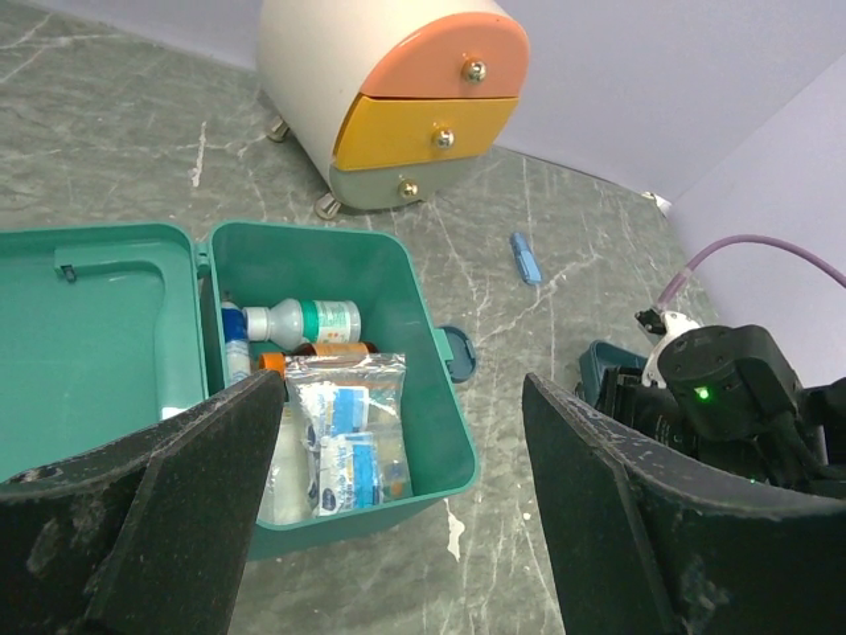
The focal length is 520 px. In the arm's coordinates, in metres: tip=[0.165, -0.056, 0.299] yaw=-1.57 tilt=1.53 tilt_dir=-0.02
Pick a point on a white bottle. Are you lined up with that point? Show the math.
White bottle: at (295, 323)
Where the gripper would land if lowered vertically: (279, 531)
Offset right in the image ≈ 0.000 m
Offset up in the image ≈ 0.189 m
Image right, in the arm's axes = (cos(yaw), sin(yaw)) = (cos(-1.57), sin(-1.57)) = (0.001, -1.000)
Image up, in the arm's axes = (-sin(yaw), cos(yaw)) = (1.000, 0.001)
Move = offset right * image right + offset up * image up = 0.000 * (0.001, -1.000) + 0.189 * (1.000, 0.001) = (0.189, 0.000) m
Goal = tip + move = (0.165, -0.056) + (0.189, 0.000) = (0.354, -0.056) m
Distance to move = sqrt(0.189^2 + 0.000^2) = 0.189 m
Lined up (within 0.02 m)? 0.189 >= 0.02, so no
